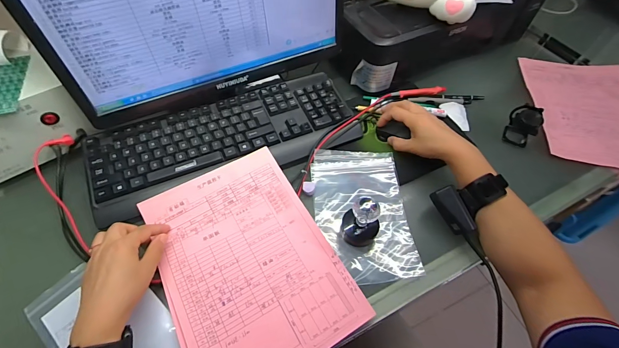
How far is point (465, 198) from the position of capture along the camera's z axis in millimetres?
442

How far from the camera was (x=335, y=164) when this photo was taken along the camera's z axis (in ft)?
1.693

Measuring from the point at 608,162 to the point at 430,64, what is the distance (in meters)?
0.375

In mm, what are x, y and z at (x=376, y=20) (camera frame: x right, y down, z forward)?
(121, -277, 549)

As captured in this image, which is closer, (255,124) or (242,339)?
(242,339)

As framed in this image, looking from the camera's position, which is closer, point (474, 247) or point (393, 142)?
point (474, 247)

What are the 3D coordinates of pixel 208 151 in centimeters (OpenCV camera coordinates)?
(-16.1, -3.5, 48.2)

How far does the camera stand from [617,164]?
0.571m

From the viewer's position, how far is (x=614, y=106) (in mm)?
654

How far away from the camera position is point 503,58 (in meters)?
0.767

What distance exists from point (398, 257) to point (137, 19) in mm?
476

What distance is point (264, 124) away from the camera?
519mm

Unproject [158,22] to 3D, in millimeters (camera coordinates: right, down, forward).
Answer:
(-206, -207, 413)

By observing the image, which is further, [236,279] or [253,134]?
[253,134]

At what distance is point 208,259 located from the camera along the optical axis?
16.13 inches

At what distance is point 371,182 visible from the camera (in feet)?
1.653

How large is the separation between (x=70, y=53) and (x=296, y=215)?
0.365m

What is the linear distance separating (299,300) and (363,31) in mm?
457

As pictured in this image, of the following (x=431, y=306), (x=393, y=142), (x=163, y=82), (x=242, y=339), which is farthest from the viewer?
(x=431, y=306)

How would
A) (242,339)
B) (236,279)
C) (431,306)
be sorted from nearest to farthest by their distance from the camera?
(242,339)
(236,279)
(431,306)

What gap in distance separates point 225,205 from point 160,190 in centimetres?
9.9

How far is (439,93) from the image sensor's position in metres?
0.624

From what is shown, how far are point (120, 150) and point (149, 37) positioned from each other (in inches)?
6.95
